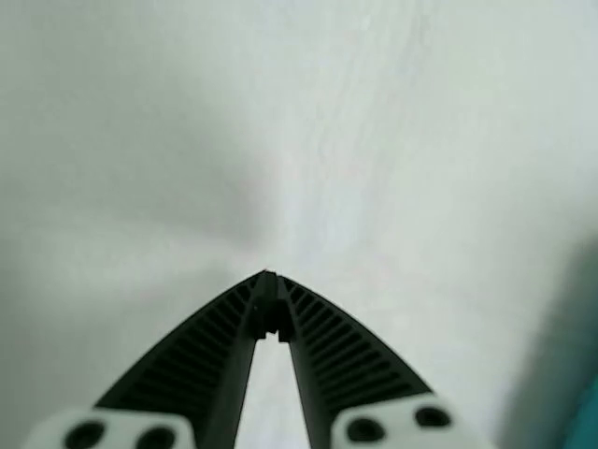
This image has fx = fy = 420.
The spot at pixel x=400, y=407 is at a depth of 8 centimetres.
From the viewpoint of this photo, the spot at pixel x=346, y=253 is 15 centimetres away.
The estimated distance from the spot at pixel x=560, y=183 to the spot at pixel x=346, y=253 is 7 centimetres.
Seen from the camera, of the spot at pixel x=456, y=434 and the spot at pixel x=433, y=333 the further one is the spot at pixel x=433, y=333.
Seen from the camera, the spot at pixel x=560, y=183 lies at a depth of 14 centimetres.
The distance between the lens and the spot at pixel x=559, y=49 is 13 centimetres.
